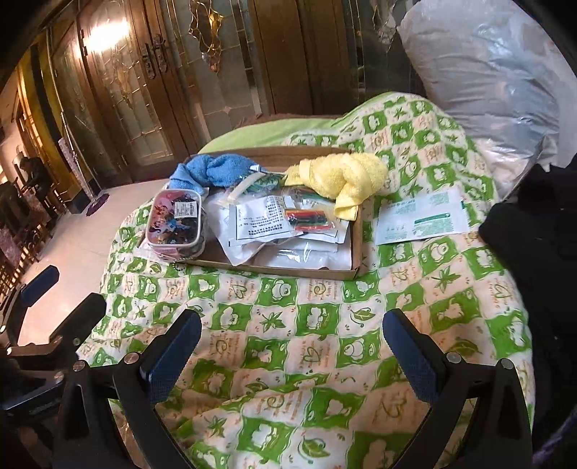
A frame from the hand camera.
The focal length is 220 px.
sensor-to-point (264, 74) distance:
84 cm
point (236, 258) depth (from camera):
24 cm
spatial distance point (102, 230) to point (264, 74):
162 cm
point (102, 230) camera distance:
130 cm
